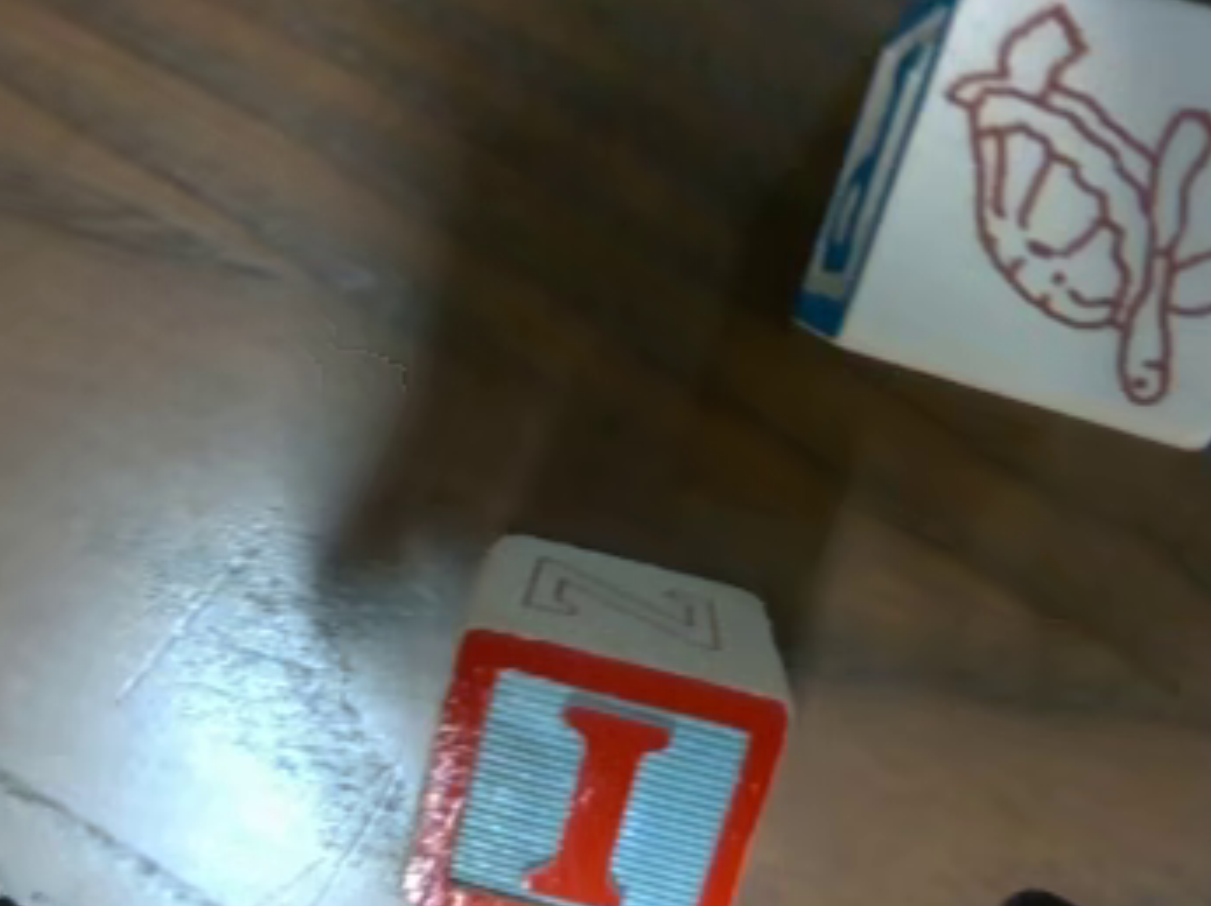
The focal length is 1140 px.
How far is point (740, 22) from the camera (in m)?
0.110
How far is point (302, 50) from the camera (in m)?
0.115
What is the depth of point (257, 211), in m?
0.120
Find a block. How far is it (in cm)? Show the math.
Location: (614, 725)
Endpoints: (441, 715), (766, 800)
Size in the image = sqrt((766 - 441)^2 + (800 - 715)^2) = 336 px
Real size ≈ 3.0 cm
Distance = focal length * real size / size in the image = 1140 * 3.0 / 336 = 10.2 cm
